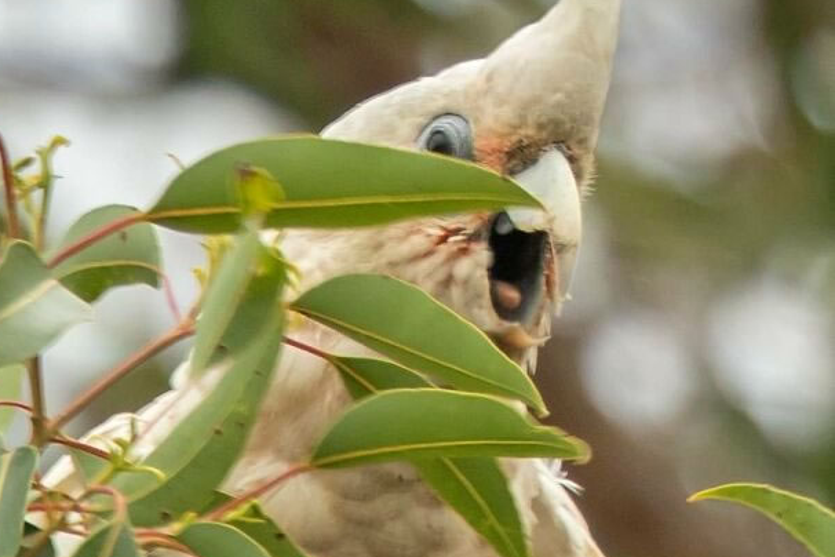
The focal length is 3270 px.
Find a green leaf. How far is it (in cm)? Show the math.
Pixel: (328, 188)
Edge pixels: (166, 190), (524, 190)
Span in the image = 524 − 166 = 358 px
Physical span ≈ 8.2 cm
Depth = focal length × physical span / span in the image = 3270 × 8.2 / 358 = 74.9 cm
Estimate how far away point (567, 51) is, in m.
0.99
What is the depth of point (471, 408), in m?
0.76
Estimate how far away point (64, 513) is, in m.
0.75
